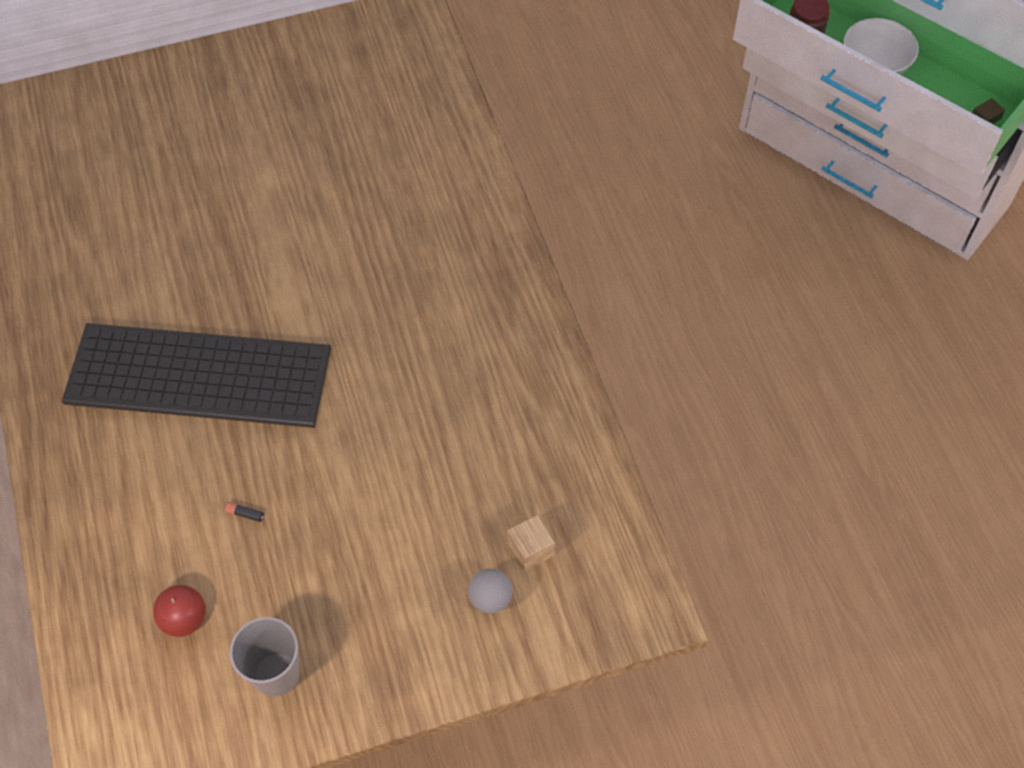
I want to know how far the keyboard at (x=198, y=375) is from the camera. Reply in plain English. Roughly 6.2 feet from the viewpoint.
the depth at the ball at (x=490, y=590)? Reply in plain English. That's 5.5 feet.
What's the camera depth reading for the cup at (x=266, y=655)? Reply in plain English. I'd say 5.5 feet.
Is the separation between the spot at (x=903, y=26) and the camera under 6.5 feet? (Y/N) N
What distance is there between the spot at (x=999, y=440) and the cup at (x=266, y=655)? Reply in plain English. 5.6 feet
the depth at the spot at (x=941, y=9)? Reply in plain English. Maybe 8.1 feet.
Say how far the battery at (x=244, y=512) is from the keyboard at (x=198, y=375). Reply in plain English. That's roughly 0.7 feet.
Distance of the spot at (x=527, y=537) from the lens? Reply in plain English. Close to 5.7 feet.
